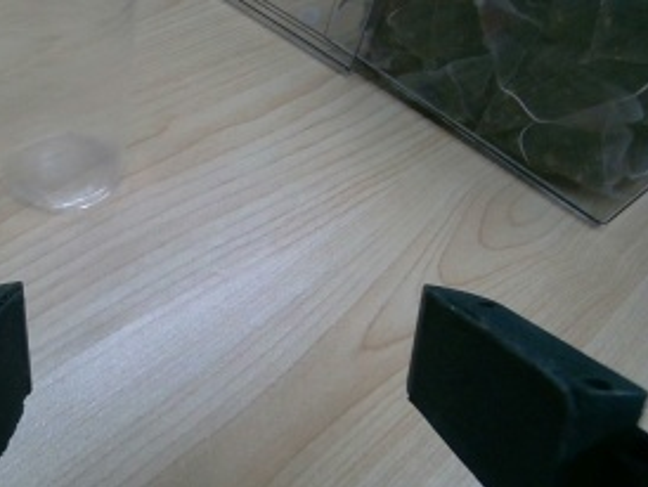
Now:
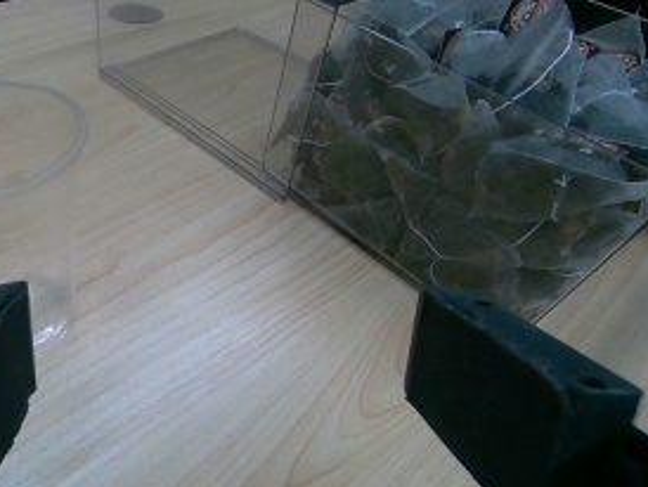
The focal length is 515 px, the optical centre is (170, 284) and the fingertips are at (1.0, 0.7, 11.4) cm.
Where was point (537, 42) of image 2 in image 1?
out of view
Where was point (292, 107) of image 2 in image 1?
out of view
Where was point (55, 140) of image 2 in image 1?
out of view
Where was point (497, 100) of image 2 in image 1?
out of view
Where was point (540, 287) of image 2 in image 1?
out of view
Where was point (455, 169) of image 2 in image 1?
[571, 6]
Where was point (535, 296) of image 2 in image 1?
[647, 163]
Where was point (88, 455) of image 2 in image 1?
[140, 309]
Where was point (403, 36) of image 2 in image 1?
out of view
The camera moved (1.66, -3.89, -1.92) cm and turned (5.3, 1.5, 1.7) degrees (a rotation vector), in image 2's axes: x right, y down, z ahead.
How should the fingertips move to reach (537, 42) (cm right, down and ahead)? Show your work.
Same point in image 1: out of view, so can't triangulate
Estimated depth ≈ 20.2 cm
Right of the camera ≈ 14.6 cm
Down from the camera ≈ -9.6 cm
From the fingertips = (right, down, depth) - fingertips = (14.6, -9.6, 20.2) - (1.0, 0.7, 11.4) = (13.6, -10.3, 8.8) cm
Would the fingertips close on that exact spot? no
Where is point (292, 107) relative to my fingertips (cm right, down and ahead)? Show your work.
Same point in image 1: out of view, so can't triangulate
Estimated depth ≈ 26.3 cm
Right of the camera = (x - centre x) · depth / focal length = (292 - 170) · 26.3 / 515 = 6.2 cm
Down from the camera = (y - centre y) · depth / focal length = (107 - 284) · 26.3 / 515 = -9.0 cm
From the fingertips = (right, down, depth) - fingertips = (6.2, -9.0, 26.3) - (1.0, 0.7, 11.4) = (5.2, -9.7, 14.9) cm
Would the fingertips close on that exact spot? no
